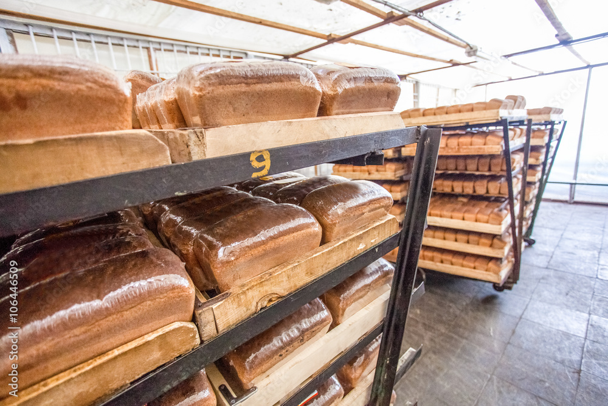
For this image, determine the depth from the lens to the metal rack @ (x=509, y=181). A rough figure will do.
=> 2.5 metres
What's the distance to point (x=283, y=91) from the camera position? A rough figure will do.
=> 1.0 metres
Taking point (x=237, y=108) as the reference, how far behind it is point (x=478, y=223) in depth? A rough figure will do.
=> 1.6 metres
